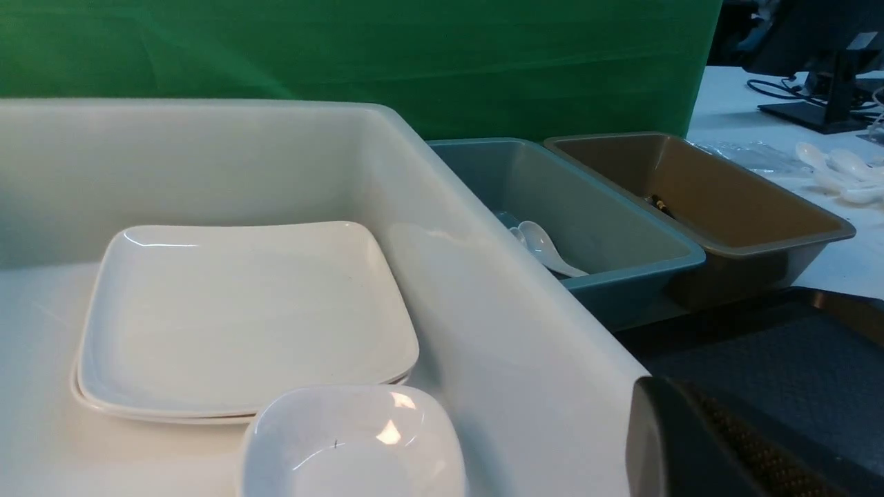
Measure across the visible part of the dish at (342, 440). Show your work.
Physical size: about 12.5 cm
Opposite edges: (243, 441), (457, 441)
Size in the image = 457 - 243 = 214 px
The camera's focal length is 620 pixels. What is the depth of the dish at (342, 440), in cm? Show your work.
Depth = focal length * physical size / size in the image = 620 * 12.5 / 214 = 36.2 cm
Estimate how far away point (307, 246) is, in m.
0.582
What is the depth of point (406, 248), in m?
0.539
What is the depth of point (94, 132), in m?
0.508
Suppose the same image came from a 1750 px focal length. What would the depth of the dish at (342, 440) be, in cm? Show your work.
Depth = focal length * physical size / size in the image = 1750 * 12.5 / 214 = 102.2 cm
